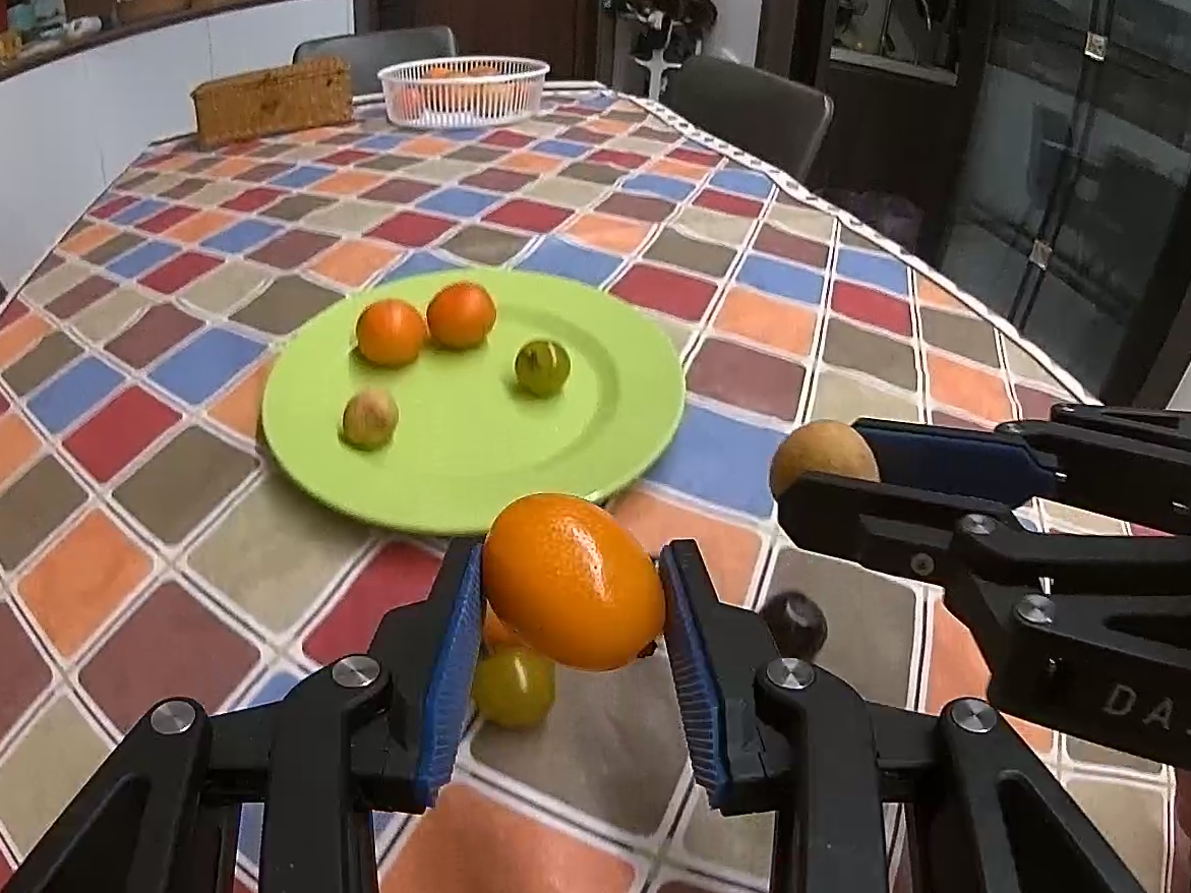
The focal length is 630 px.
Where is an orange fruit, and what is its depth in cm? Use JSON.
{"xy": [577, 583], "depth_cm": 10.6}
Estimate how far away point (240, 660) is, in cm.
20.1
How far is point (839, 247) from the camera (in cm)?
53.8
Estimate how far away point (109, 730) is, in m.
0.165
